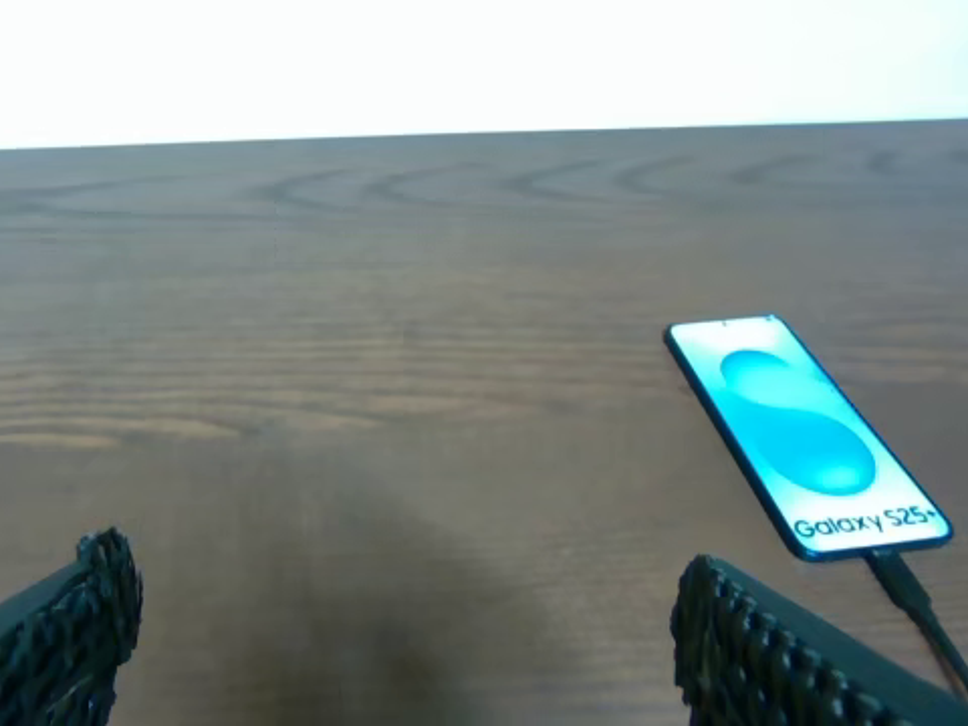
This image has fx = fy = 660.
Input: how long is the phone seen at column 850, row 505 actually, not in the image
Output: close to 15.5 cm
